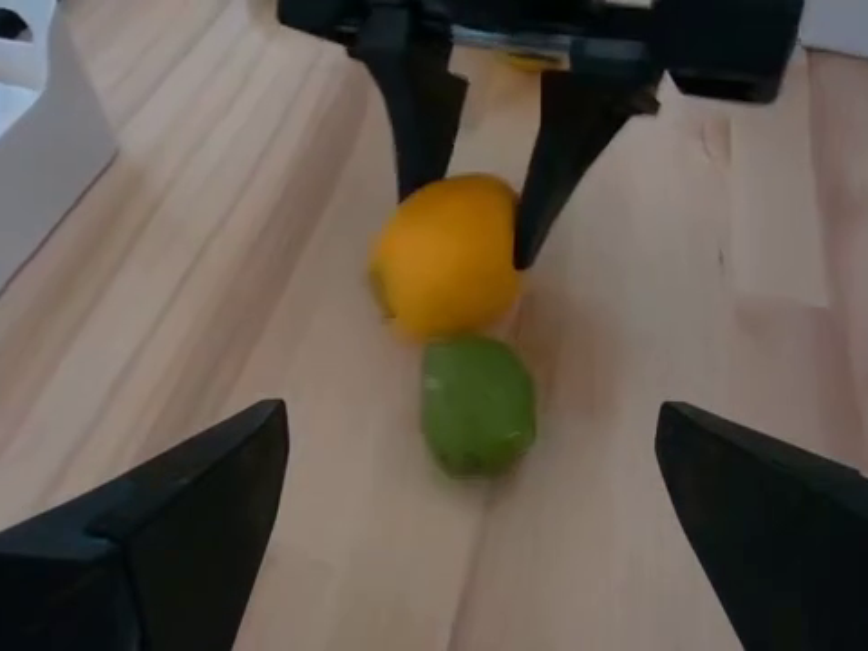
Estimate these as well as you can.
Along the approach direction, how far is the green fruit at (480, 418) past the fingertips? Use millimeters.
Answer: 80 millimeters
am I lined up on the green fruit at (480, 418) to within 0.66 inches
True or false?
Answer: false
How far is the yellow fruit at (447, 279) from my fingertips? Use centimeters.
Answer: 11.6 centimeters
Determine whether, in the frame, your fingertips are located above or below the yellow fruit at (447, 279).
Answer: below
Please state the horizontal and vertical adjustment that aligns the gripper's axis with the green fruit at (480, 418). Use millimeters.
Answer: 7 millimeters to the right, 40 millimeters down
